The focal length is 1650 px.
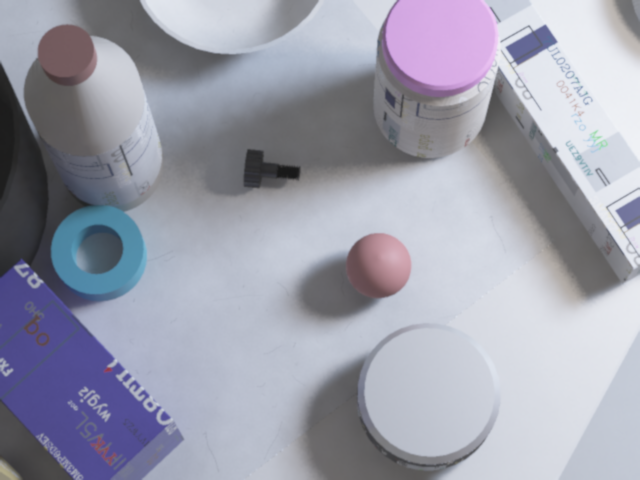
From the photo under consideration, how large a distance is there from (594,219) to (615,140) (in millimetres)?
51

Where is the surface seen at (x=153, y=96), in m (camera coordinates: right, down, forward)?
(-0.107, -0.093, 1.067)

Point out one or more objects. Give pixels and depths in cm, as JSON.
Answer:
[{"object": "bottle", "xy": [94, 119], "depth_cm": 90.6}, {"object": "jar", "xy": [435, 74], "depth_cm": 94.0}]

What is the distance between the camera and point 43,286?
0.96 m

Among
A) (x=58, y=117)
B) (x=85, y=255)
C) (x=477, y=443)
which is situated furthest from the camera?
(x=85, y=255)

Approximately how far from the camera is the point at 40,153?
1.04m

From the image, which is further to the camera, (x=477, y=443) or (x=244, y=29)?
(x=244, y=29)

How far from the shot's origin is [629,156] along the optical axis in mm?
1013

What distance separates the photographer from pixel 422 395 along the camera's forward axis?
38.46 inches

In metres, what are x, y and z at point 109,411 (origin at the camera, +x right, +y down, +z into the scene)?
(-0.120, 0.097, 0.939)

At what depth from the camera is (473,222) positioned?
3.418ft

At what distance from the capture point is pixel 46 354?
0.95m

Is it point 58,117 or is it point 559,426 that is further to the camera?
point 559,426

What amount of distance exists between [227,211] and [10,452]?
7.89 inches

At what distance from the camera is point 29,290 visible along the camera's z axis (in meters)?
0.96

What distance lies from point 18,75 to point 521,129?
1.071 ft

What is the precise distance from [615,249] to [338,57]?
0.719 feet

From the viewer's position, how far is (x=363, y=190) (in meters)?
1.05
